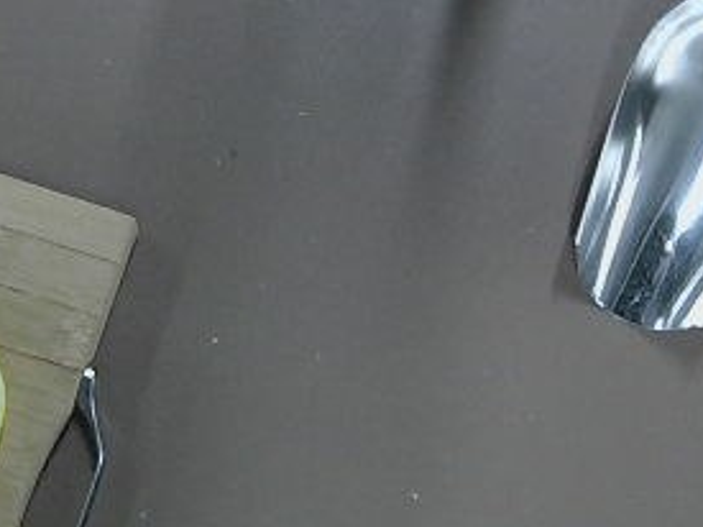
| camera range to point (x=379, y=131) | 506 mm |
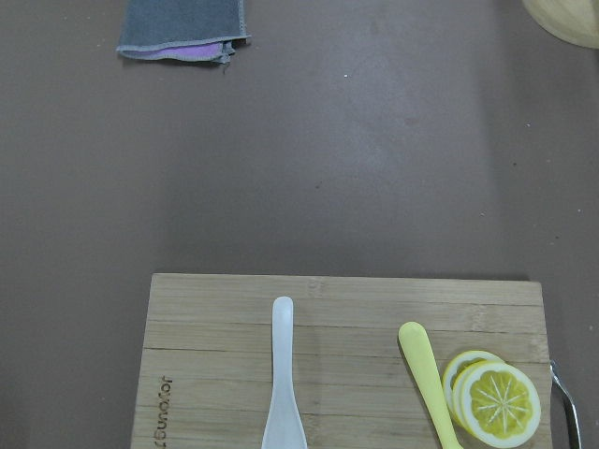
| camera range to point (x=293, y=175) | 413 mm |
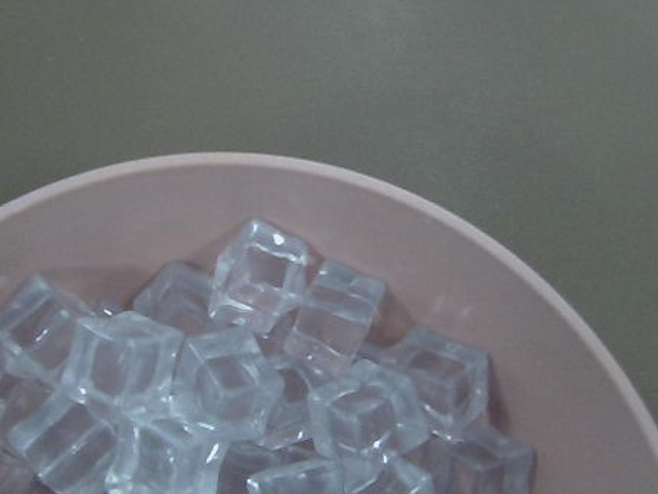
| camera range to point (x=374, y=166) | 287 mm |
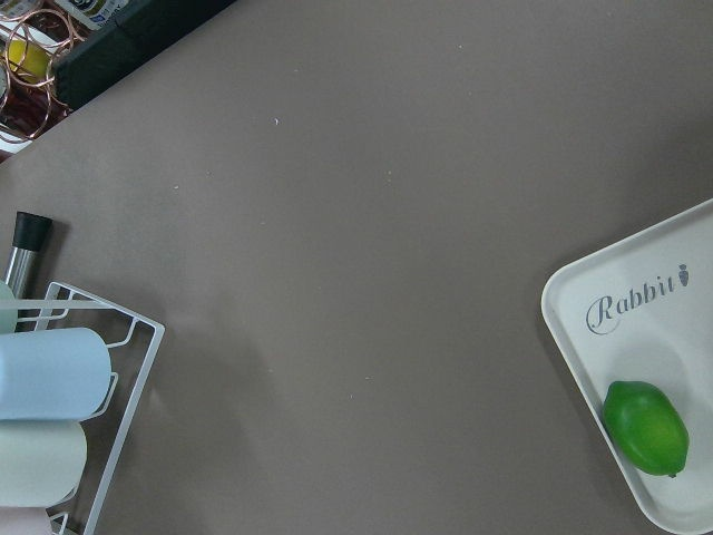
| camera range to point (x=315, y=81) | 485 mm |
